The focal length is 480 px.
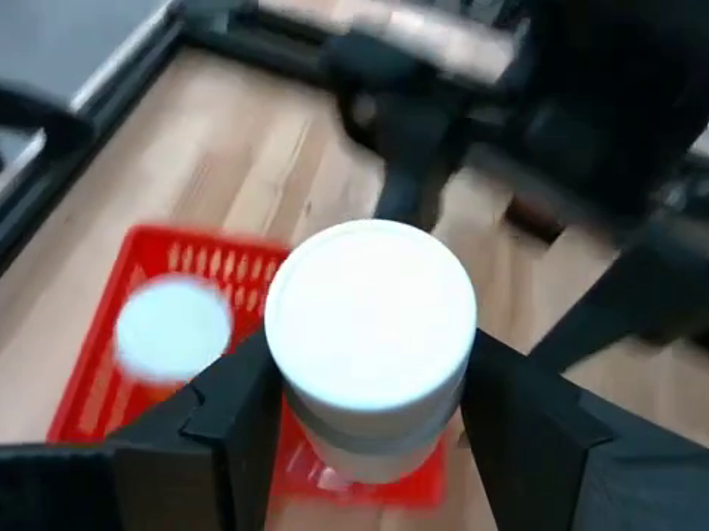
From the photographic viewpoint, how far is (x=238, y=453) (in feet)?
0.219

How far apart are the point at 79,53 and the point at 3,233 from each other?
1713 mm

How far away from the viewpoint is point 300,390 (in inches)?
2.89

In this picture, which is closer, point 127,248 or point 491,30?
point 127,248

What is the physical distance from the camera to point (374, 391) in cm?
7.1

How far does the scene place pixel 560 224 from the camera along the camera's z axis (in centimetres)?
16.9

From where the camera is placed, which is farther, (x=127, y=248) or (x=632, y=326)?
(x=127, y=248)

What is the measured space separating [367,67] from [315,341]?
0.122m

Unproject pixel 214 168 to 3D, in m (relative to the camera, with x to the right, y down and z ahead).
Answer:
(-0.097, -0.067, 0.329)

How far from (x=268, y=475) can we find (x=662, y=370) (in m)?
0.325

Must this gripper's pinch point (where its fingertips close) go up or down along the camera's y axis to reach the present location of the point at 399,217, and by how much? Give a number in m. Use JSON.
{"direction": "up", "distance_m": 0.036}

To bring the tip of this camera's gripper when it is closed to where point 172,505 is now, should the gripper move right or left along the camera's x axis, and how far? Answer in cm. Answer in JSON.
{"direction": "left", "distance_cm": 2.3}

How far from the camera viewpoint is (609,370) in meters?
0.314

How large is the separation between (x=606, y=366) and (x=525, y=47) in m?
0.238

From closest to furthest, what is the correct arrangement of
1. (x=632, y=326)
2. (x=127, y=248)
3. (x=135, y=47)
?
1. (x=632, y=326)
2. (x=127, y=248)
3. (x=135, y=47)

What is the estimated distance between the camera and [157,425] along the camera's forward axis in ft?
0.199

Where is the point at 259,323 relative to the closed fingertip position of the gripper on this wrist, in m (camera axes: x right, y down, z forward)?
(-0.058, 0.013, 0.156)

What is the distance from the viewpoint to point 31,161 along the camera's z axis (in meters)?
0.278

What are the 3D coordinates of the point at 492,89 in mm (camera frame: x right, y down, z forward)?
(46, -58, 161)

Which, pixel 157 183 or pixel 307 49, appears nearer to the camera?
pixel 157 183

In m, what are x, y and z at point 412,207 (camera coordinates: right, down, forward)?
(0.020, -0.020, 0.164)

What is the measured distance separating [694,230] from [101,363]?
21.4 centimetres

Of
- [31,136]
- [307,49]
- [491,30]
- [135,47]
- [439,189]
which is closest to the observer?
[439,189]

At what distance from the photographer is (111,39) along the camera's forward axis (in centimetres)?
168.5

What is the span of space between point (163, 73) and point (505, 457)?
38.3 centimetres

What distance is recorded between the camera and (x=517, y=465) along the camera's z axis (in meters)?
0.078

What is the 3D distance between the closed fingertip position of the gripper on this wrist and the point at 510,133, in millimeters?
94
